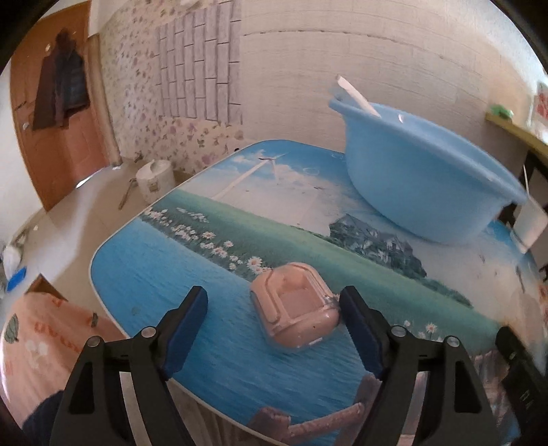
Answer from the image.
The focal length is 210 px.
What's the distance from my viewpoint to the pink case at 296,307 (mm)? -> 101mm
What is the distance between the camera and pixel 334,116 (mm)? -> 614mm
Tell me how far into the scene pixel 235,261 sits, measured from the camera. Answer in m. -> 0.150m
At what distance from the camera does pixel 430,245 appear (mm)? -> 166mm
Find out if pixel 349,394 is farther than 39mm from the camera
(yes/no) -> yes
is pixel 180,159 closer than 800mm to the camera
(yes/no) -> no
